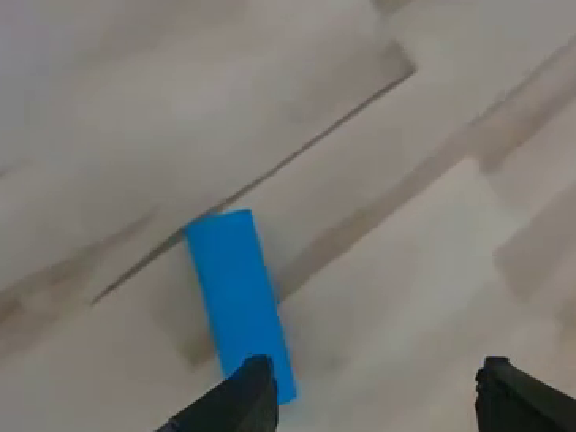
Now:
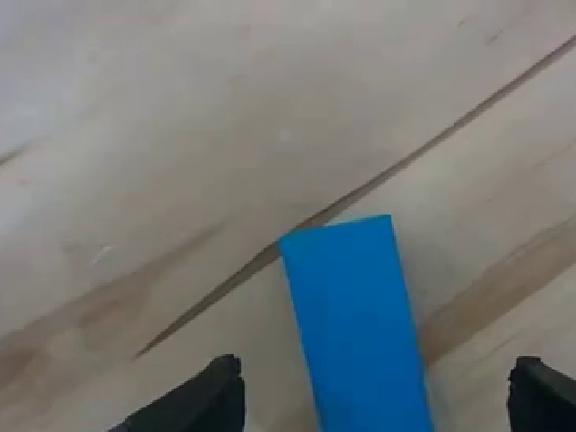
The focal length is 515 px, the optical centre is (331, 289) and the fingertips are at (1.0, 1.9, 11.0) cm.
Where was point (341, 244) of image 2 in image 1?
[224, 227]
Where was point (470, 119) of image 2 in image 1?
[303, 151]
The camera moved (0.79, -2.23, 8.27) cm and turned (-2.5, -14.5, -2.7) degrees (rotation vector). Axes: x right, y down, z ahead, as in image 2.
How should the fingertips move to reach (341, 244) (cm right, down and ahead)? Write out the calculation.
Same point in image 1: (224, 227)
Lens distortion: small
With the camera's turn undone = (224, 227) rotated by (2.5, 14.5, 2.7) degrees = (359, 204)
Shift in y = 204 − 244 = -40 px
Pixels from centre = 204 − 289 = -85 px
Depth = (focal length × move down − pixels from centre × move ahead) ÷ shift = (515 × (-2.23) − (-85) × 8.27) ÷ (-40) = (-1148.45 − (-702.95)) ÷ (-40) = -445.5 ÷ (-40) = 11.1 cm
Right of the camera = (x − centre x) × depth ÷ focal length = (341 − 331) × 11.1 ÷ 515 = 0.2 cm
Down from the camera = (y − centre y) × depth ÷ focal length = (244 − 289) × 11.1 ÷ 515 = -1.0 cm
From the fingertips = (right, down, depth) − fingertips = (0.2, -1.0, 11.1) − (1.0, 1.9, 11.0) = (-0.8, -2.9, 0.1) cm
Between the fingers? no
